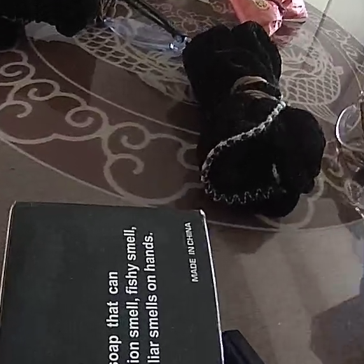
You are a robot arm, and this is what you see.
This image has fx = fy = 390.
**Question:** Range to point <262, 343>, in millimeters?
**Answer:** That's 139 mm.

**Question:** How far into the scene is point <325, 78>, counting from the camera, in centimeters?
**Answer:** About 28.2 cm from the camera.

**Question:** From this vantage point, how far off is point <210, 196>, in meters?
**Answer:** Depth: 0.174 m.

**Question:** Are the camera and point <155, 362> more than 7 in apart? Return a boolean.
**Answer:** False

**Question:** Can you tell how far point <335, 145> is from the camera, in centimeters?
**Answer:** Approximately 23.0 cm.

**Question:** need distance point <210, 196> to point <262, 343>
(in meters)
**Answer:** Estimated: 0.066 m.

